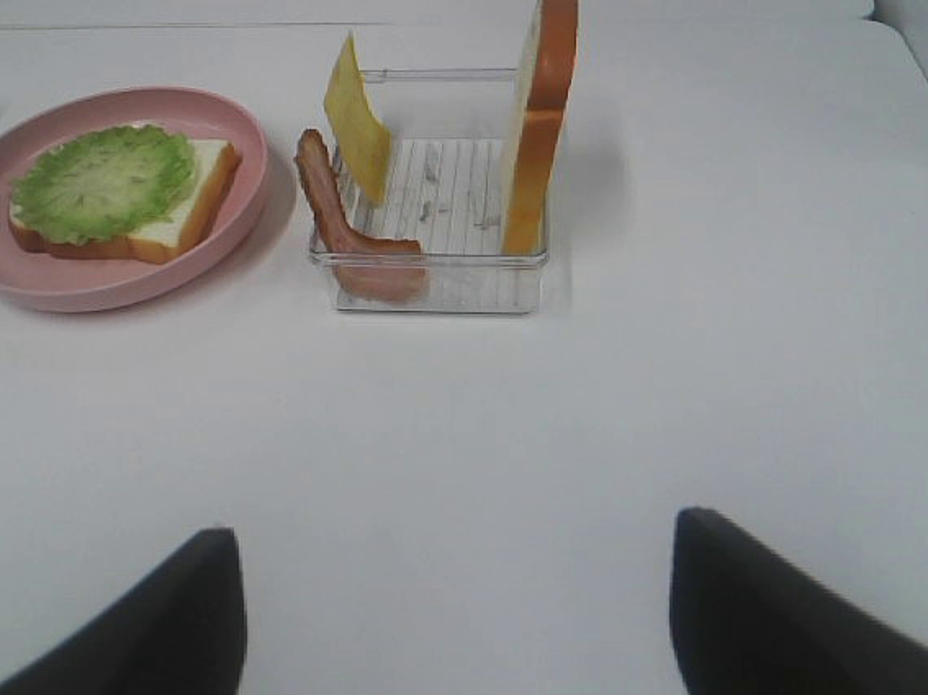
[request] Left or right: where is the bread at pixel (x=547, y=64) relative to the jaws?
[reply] right
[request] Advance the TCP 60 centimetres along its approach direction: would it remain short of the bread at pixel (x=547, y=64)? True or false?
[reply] False.
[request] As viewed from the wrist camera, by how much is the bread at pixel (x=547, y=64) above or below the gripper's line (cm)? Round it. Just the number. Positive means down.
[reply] -7
